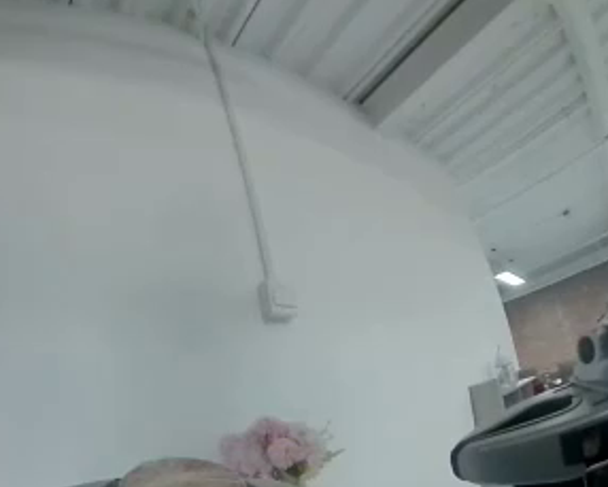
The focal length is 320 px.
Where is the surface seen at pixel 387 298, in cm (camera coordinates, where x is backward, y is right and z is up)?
(-117.0, 29.7, -18.4)

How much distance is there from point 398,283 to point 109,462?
1.132m

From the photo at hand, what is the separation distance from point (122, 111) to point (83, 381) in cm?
74.9

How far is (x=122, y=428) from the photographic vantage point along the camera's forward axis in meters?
0.420

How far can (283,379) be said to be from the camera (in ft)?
2.316

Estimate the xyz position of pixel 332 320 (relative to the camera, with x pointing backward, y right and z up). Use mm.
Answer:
(-917, 86, -210)

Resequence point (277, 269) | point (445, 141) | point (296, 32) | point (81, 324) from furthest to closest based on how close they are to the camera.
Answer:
point (445, 141), point (296, 32), point (277, 269), point (81, 324)

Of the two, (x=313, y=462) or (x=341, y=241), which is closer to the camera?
(x=313, y=462)

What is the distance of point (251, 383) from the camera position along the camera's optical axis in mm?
644

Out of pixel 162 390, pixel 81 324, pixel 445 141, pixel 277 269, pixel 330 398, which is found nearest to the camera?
pixel 81 324

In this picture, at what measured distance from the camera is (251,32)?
1.456m

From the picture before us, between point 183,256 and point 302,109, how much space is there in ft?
3.536

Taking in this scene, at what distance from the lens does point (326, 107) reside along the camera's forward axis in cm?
170.9

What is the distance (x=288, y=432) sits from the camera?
0.438m

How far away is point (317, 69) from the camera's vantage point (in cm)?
176.0

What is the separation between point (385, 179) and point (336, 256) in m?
0.775

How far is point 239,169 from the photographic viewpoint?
98.0 centimetres

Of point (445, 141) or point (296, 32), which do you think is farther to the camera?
point (445, 141)

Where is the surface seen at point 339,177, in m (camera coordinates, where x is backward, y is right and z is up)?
(-1.363, 0.143, 0.262)

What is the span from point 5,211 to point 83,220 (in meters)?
0.167

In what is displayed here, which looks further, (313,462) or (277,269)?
(277,269)

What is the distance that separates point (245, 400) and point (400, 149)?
192.1 cm

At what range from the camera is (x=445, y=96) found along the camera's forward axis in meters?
2.164
